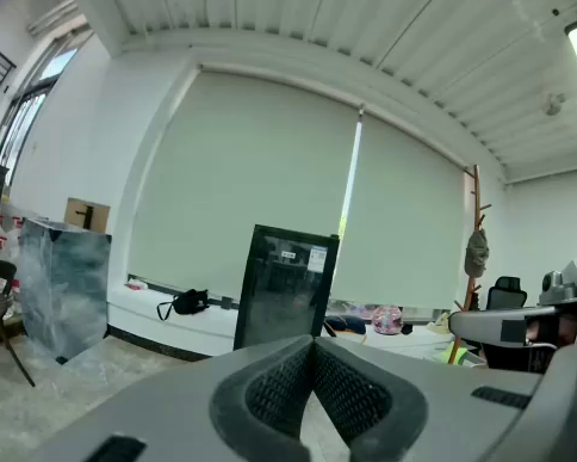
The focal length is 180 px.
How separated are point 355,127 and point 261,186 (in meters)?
1.127

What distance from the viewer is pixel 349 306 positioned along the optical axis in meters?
1.585

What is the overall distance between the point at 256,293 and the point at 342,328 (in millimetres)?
973

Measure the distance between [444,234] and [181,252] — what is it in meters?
2.692

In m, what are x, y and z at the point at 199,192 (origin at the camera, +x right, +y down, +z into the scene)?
(-0.715, -0.312, 1.397)

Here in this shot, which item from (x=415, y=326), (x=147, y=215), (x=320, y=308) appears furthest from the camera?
(x=415, y=326)

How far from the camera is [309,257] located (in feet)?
2.401

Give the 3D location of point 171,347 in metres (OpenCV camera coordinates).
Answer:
(-0.904, 0.843, 1.082)

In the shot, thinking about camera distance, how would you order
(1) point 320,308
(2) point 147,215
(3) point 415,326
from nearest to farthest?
1. (1) point 320,308
2. (2) point 147,215
3. (3) point 415,326

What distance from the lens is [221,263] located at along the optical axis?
1.388 meters

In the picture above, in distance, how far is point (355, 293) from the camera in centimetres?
149.5

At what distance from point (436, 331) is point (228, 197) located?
2.477 meters

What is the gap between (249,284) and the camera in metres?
0.775

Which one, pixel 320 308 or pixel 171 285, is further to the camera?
pixel 171 285

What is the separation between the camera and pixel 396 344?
1231 millimetres

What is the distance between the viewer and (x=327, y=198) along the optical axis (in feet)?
4.999

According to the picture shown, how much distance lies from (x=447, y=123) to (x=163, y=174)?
3019 mm

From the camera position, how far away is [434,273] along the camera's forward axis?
161.3 centimetres

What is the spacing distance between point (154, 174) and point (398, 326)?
2.510m

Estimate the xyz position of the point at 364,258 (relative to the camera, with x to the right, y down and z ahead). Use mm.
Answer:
(684, 244, 1524)

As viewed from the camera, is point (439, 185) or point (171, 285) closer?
point (171, 285)

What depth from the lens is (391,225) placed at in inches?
62.28

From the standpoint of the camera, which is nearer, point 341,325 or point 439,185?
point 341,325
